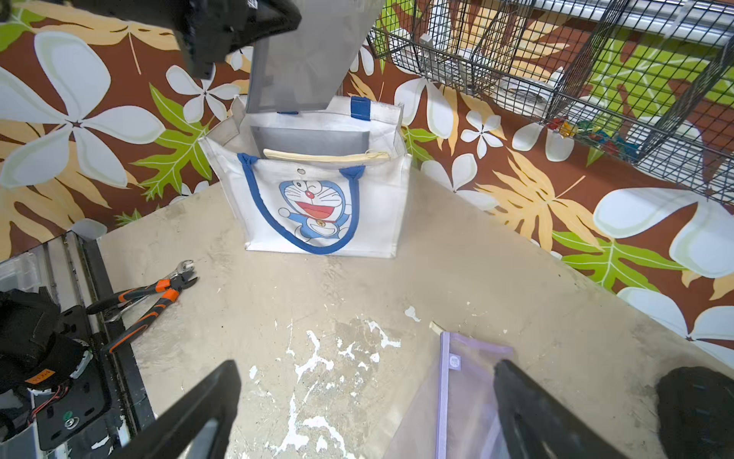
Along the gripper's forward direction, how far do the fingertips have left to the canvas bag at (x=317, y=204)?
349 mm or so.
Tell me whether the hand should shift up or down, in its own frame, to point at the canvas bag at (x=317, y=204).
You'd move down.
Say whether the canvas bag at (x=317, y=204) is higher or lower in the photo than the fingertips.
The canvas bag at (x=317, y=204) is higher in the photo.
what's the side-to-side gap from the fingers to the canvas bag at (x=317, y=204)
It comes to 86 mm left.
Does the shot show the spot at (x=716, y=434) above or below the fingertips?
In the shot, the spot at (x=716, y=434) is below the fingertips.
